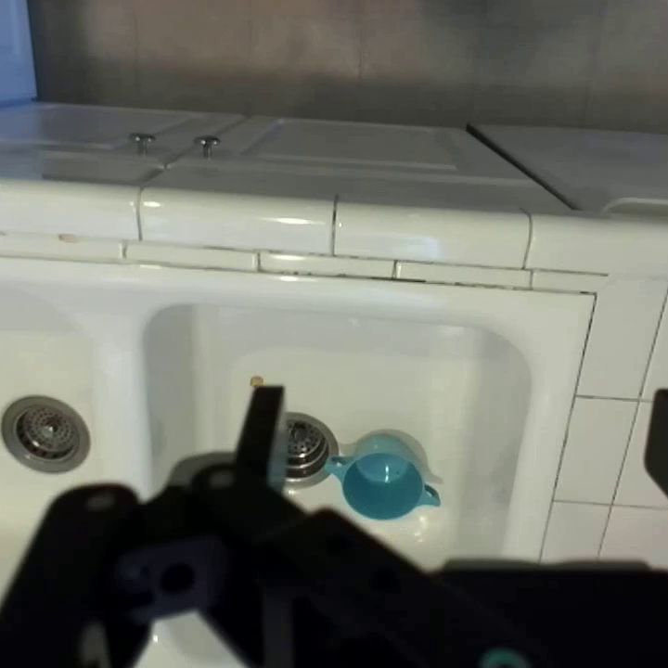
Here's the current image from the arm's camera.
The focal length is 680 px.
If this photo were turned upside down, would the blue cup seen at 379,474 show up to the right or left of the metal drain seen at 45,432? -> Left.
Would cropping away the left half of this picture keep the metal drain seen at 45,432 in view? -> No.
